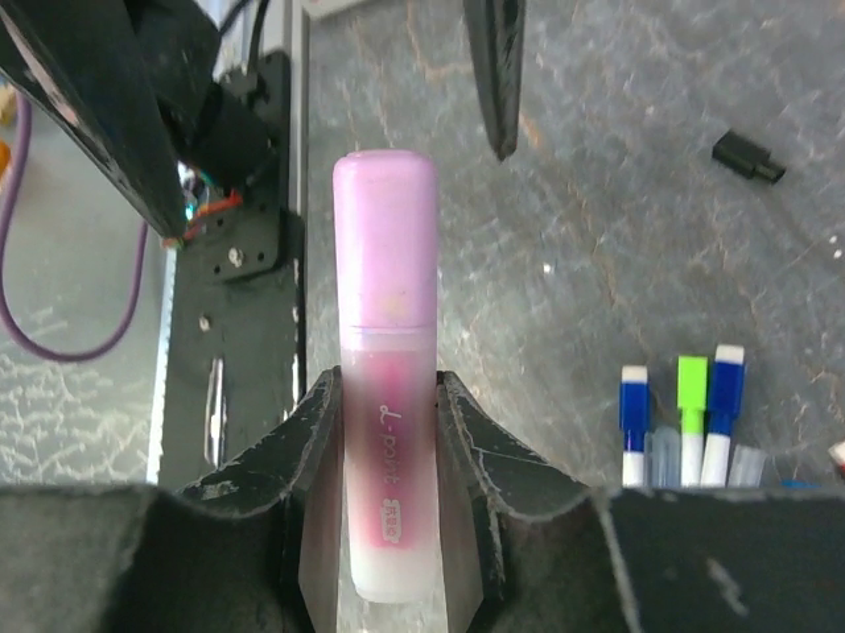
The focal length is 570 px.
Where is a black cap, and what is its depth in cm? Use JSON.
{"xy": [745, 157], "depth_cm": 28.1}
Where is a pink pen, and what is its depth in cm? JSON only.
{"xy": [383, 178], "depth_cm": 12.4}
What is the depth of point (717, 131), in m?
0.299
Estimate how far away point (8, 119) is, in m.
0.647
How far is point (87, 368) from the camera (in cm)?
46.1
